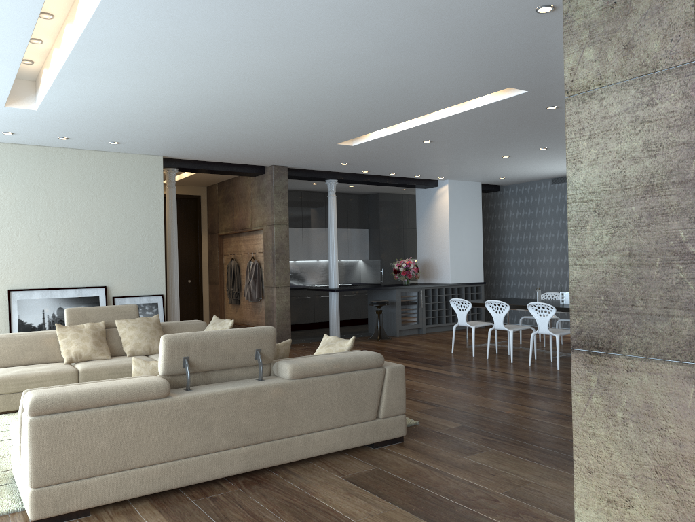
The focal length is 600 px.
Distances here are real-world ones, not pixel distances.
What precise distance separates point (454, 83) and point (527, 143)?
3.24 metres

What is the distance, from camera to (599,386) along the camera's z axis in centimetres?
230

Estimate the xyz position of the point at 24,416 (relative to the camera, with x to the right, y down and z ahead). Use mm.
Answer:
(-1750, 845, 3264)

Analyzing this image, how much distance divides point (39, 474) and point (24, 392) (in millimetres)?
485

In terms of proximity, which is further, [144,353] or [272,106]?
[144,353]

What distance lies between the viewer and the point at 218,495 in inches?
142

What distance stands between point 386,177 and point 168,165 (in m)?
4.16

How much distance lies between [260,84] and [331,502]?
364 centimetres

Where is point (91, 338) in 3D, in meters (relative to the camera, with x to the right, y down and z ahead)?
(-2.76, 0.83, 6.50)

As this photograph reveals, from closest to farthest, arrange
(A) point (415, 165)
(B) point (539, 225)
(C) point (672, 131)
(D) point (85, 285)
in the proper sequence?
(C) point (672, 131) < (D) point (85, 285) < (A) point (415, 165) < (B) point (539, 225)

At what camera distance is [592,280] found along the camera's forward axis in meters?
2.32

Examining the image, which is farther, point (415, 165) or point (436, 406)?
point (415, 165)

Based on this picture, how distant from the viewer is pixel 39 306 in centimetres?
777

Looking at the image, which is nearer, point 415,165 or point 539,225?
point 415,165

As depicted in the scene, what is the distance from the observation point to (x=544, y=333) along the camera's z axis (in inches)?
300

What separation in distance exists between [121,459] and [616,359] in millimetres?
2673

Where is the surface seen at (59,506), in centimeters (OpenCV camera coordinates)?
(-154, 131, 323)

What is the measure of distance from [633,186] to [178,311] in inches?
316

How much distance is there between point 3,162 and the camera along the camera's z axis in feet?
25.0

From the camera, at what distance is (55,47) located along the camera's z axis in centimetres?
505

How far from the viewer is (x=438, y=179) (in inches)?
469

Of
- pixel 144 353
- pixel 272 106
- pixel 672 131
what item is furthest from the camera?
pixel 144 353

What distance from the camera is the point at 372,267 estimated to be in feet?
46.1
